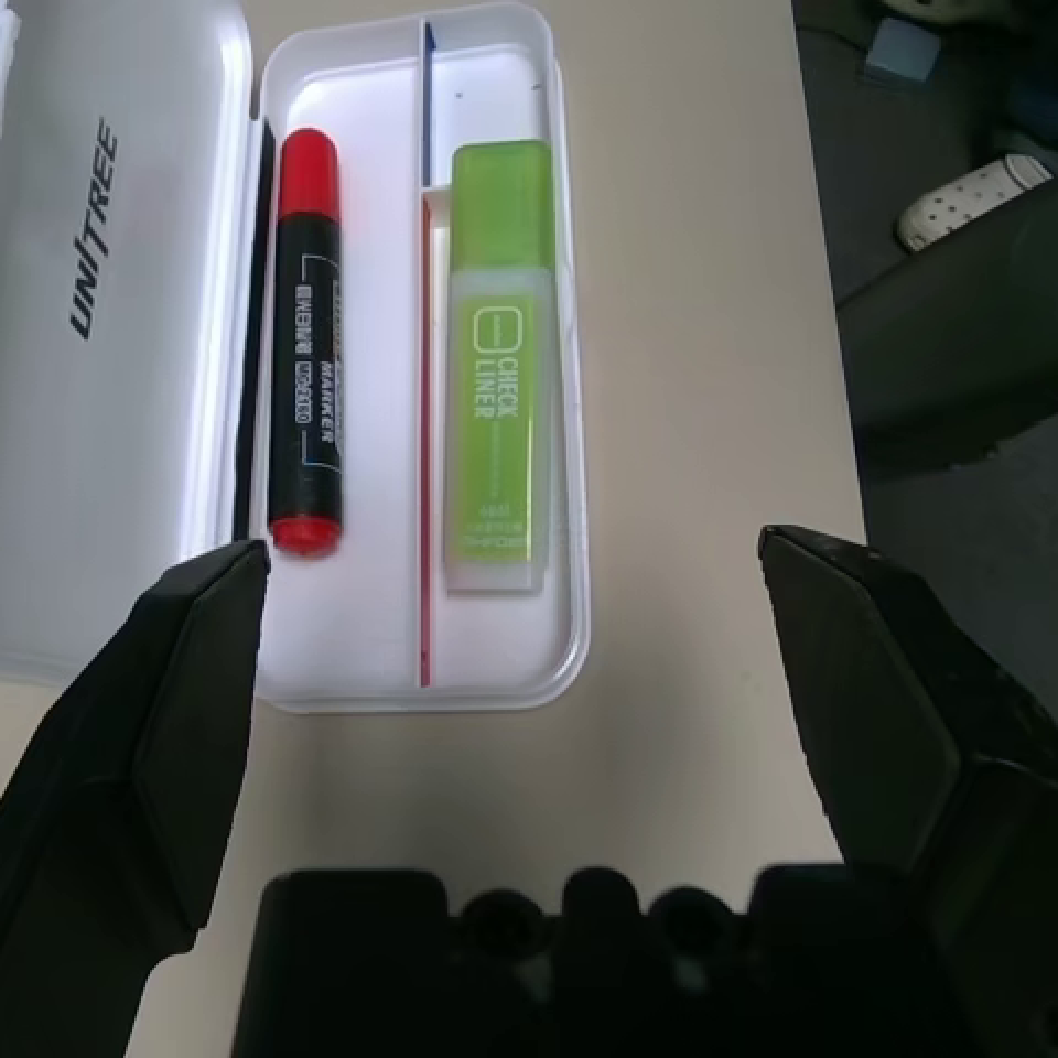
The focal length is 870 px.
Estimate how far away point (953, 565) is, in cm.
91.6
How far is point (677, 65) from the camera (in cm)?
24.9
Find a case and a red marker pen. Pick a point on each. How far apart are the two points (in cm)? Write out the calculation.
Case: at (76, 441), depth ~ 17.7 cm
Red marker pen: at (305, 428), depth ~ 21.8 cm
Offset across the image ~ 4.1 cm
Depth offset = 21.8 - 17.7 = 4.1 cm
Distance = sqrt(offset across the image**2 + depth offset**2) = sqrt(4.1**2 + 4.1**2) = 5.8 cm
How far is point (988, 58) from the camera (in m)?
1.048
